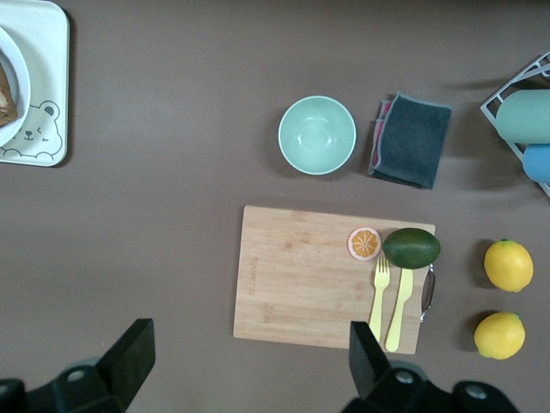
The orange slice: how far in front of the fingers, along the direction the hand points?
Along the gripper's pointing direction, the orange slice lies ahead of the fingertips by 15.8 in.
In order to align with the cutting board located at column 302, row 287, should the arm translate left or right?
In the photo, the cutting board is found to the right of the gripper.
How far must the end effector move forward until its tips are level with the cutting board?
Looking down the gripper's axis, the fingertips are behind the cutting board by 16.1 in.
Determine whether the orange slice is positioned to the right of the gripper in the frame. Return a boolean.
true
